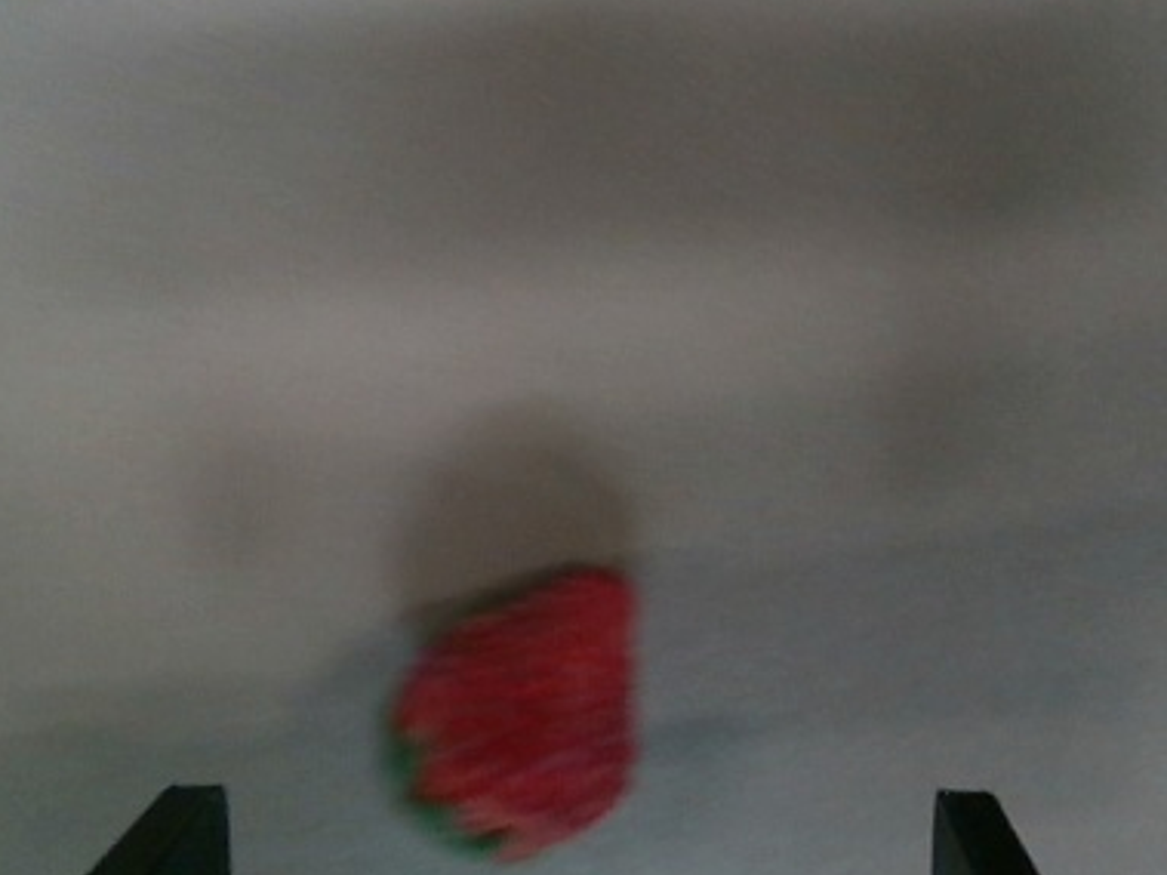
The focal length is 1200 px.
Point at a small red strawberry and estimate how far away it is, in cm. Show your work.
Position in the image: (515, 728)
Edges: (511, 600), (516, 859)
Size in the image = sqrt((516 - 511)^2 + (859 - 600)^2) = 259 px
Physical size: about 3.3 cm
Depth = focal length * physical size / size in the image = 1200 * 3.3 / 259 = 15.3 cm
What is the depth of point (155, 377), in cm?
14.8
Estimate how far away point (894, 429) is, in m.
0.16
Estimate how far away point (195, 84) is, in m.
0.13
